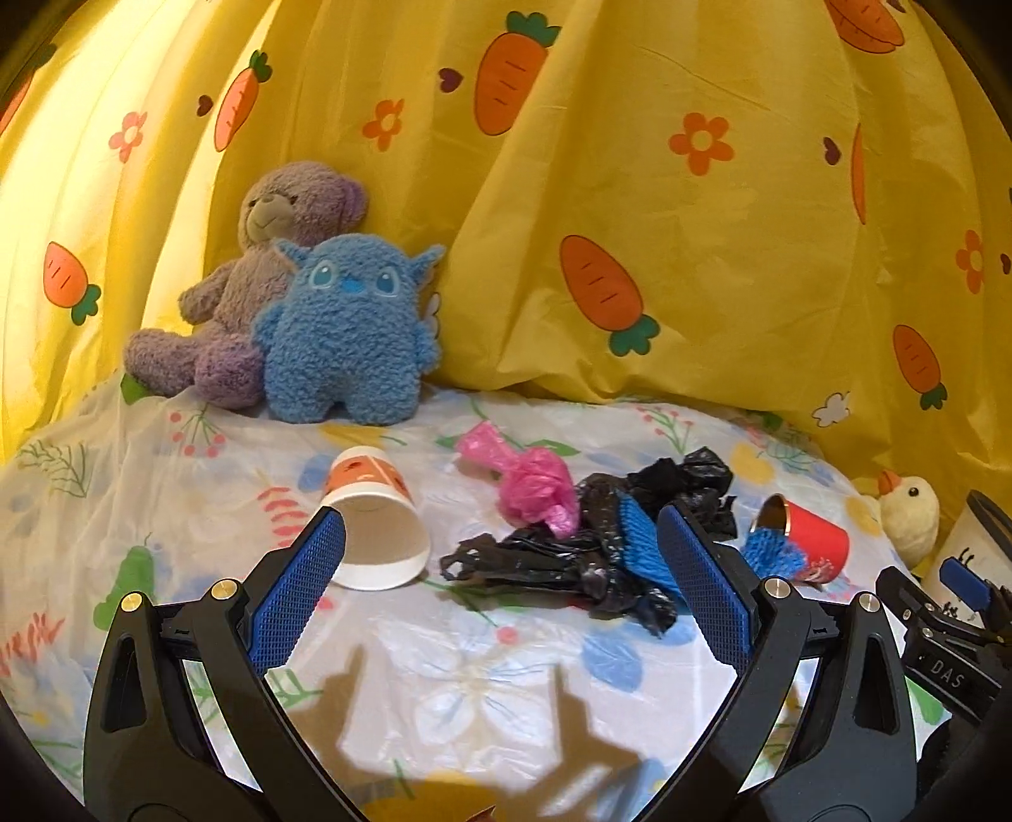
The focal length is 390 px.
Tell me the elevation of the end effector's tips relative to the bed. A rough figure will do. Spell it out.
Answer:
One hundred twelve millimetres
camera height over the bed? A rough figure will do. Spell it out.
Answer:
Two hundred millimetres
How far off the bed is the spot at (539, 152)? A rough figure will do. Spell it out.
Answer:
Two hundred seventy-nine millimetres
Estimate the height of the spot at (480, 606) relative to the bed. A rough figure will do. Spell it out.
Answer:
Zero millimetres
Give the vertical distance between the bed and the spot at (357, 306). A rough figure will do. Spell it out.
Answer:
One hundred thirteen millimetres
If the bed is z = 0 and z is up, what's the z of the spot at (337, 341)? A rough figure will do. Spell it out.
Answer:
Eighty-one millimetres
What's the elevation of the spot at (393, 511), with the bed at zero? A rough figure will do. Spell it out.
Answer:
Fifty-three millimetres
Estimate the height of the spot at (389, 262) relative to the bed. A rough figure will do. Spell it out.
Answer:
One hundred fifty-one millimetres
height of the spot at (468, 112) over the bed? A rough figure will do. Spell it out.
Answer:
Three hundred thirty-four millimetres
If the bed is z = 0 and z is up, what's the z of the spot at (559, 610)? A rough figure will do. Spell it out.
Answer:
Zero millimetres
